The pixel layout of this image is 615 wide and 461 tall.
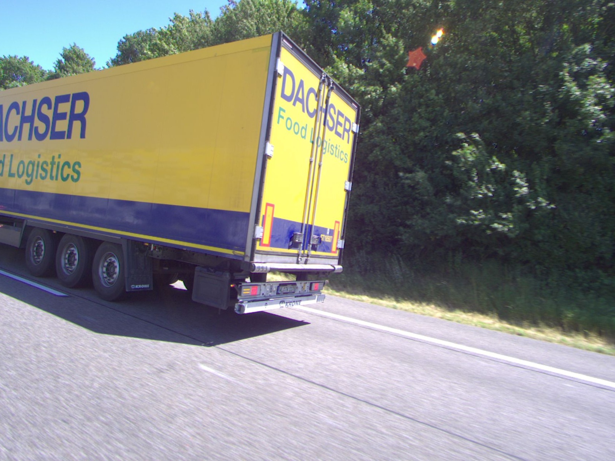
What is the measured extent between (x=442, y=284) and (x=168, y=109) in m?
10.2

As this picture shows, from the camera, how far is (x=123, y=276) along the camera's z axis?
6498mm

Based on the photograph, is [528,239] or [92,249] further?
[528,239]

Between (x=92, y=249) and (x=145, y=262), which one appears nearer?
(x=145, y=262)

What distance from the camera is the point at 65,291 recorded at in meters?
6.82

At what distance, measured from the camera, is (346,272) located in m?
5.31

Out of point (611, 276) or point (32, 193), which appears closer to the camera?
point (32, 193)

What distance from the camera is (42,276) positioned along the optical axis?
813 centimetres

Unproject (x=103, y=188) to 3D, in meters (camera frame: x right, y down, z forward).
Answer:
(-3.55, -0.71, 6.61)

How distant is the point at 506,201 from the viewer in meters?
13.0

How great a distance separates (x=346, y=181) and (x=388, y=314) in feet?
16.9

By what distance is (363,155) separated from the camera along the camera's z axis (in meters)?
5.39

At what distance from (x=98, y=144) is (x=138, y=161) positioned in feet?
4.19

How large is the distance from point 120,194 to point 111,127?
123 centimetres

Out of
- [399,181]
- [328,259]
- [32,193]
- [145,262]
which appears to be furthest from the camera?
[399,181]

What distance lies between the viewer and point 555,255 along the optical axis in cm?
1238

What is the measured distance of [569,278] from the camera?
12118 millimetres

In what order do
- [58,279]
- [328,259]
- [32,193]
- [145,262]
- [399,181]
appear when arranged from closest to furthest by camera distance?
1. [328,259]
2. [145,262]
3. [58,279]
4. [32,193]
5. [399,181]

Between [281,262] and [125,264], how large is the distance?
3.45 meters

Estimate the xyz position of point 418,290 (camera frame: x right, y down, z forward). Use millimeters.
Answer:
(3767, 1964, 12834)

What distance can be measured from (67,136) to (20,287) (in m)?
2.85

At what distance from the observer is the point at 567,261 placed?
12591 mm

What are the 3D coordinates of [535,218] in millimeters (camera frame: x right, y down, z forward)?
(7284, -350, 12186)
